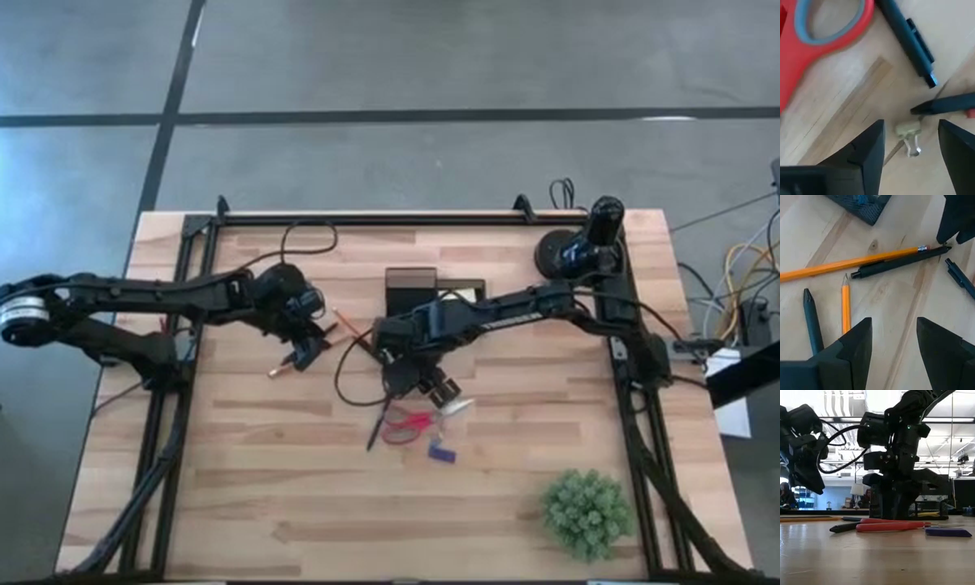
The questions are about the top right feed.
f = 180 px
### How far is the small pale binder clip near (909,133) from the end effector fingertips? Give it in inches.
0.3 in

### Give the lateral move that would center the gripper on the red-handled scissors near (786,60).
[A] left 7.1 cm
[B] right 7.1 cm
A

